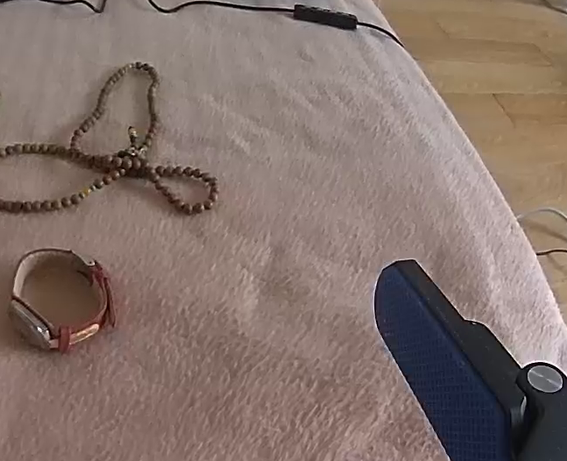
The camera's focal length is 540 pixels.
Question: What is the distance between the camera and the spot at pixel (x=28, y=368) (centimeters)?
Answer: Roughly 25.7 centimeters.

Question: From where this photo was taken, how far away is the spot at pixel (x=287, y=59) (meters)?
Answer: About 0.480 meters.

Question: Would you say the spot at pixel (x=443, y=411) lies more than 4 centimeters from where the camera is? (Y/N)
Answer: Y

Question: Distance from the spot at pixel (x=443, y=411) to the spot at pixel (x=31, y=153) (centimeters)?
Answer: approx 34.1 centimeters

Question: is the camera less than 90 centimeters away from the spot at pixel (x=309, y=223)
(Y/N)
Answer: Y

